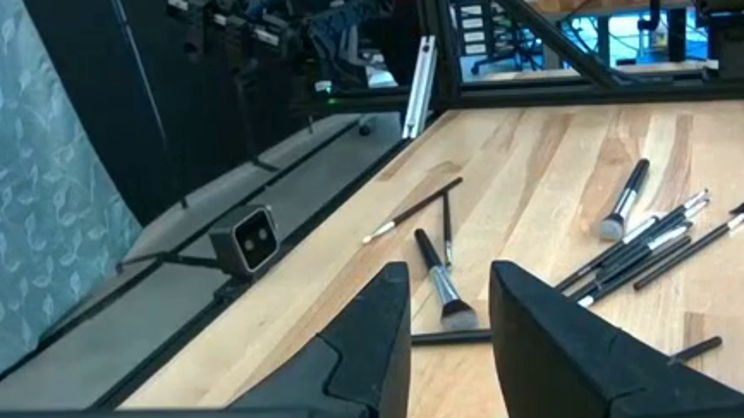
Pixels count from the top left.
what's the forward distance to the makeup brush seen at (461, 317) from the fingertips along the gripper's axis
Roughly is fine. Answer: Roughly 9 in.
What left-right and up-down translation of the end effector aligns it with the makeup brush seen at (461, 317), leaving depth alone? Roughly is fine. Answer: Right by 1 in / down by 6 in.
